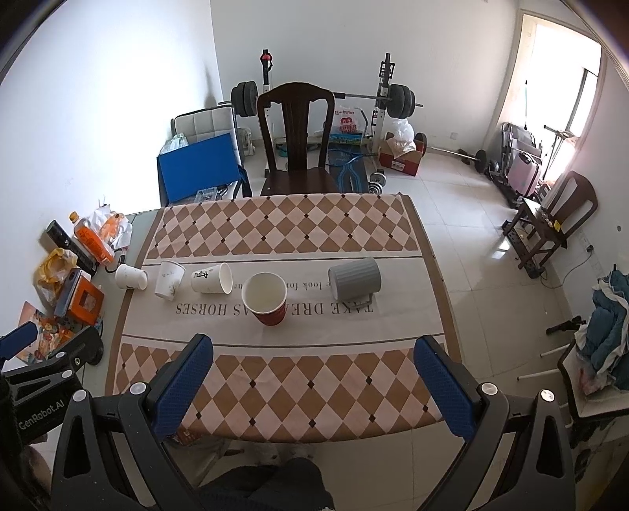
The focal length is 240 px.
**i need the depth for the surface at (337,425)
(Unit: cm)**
around 41.5 cm

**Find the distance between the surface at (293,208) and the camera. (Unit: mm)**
around 749 mm

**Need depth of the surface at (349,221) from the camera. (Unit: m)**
around 0.719 m

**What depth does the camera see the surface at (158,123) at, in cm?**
around 98.7 cm

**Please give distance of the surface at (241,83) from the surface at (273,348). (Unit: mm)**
around 2044 mm

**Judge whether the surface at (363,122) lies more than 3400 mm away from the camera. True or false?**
false

